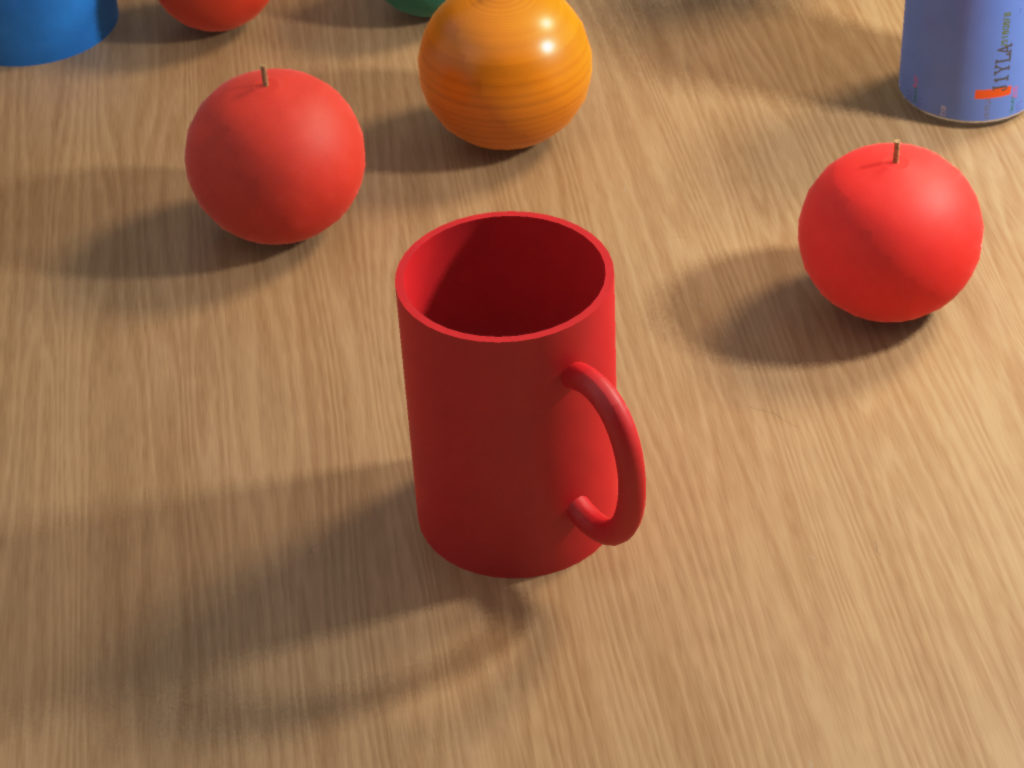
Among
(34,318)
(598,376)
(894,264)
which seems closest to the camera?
(598,376)

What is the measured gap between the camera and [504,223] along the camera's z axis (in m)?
0.803

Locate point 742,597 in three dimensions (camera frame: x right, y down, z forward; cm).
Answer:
(8.4, 7.8, 80.1)

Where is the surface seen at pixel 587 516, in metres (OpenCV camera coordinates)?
(0.027, 0.048, 0.794)

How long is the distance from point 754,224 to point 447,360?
0.269 m

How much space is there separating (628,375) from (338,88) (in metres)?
0.269

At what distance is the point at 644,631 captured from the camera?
79.0cm

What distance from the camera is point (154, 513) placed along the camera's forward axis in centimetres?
85.1

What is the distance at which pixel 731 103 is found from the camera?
1.060 metres

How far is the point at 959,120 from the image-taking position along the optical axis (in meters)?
1.031

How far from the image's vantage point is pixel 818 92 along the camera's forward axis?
3.491ft

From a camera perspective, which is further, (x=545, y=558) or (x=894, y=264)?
(x=894, y=264)

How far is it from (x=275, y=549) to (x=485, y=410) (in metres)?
0.119

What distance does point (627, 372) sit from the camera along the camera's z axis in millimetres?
905

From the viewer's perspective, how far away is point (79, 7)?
1.111 m

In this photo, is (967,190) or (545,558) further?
(967,190)

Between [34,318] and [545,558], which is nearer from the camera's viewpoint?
[545,558]

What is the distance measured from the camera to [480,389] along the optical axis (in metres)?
0.758

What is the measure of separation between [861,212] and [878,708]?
0.219 meters

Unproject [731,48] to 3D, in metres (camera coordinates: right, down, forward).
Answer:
(0.110, -0.168, 1.099)

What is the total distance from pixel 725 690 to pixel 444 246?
18.9cm

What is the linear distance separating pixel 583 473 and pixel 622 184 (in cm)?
25.1

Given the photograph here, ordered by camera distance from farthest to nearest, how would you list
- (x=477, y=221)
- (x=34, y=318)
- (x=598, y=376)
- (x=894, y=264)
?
(x=34, y=318)
(x=894, y=264)
(x=477, y=221)
(x=598, y=376)
